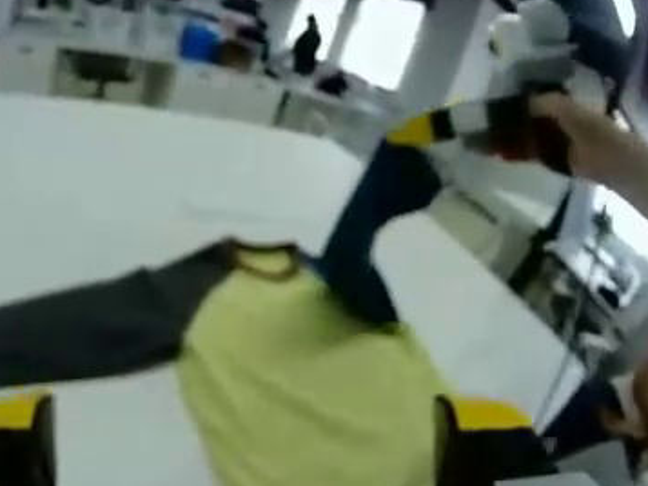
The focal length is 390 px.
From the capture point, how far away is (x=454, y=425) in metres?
0.098

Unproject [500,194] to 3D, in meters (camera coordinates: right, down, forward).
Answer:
(1.224, -0.315, 2.446)

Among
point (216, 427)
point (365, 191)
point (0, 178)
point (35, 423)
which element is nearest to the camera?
point (35, 423)

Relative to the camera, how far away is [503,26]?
0.264 metres

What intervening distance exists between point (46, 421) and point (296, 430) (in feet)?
0.997

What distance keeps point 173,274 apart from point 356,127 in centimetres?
239.3

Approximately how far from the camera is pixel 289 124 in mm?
3094

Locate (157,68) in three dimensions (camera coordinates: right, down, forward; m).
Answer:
(-1.205, -1.338, 2.497)

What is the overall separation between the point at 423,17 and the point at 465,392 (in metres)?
5.831

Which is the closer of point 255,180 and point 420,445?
point 420,445

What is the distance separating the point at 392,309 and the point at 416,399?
0.452 feet

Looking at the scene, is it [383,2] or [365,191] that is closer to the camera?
[365,191]

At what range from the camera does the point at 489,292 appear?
0.844m

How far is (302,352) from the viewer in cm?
44.0

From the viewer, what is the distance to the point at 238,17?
15.375ft

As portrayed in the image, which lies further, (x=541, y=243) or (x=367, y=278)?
(x=541, y=243)

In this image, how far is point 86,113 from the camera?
31.68 inches

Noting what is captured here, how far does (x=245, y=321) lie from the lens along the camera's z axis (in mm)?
446

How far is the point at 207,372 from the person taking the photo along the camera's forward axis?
35.5 centimetres

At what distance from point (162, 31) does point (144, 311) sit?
236.7 cm

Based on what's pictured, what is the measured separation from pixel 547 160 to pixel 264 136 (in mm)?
985

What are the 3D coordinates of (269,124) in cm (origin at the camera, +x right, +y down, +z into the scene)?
(-37.7, -86.7, 270.4)

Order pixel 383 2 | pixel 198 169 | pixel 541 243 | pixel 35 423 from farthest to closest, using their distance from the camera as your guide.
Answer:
pixel 383 2 → pixel 541 243 → pixel 198 169 → pixel 35 423
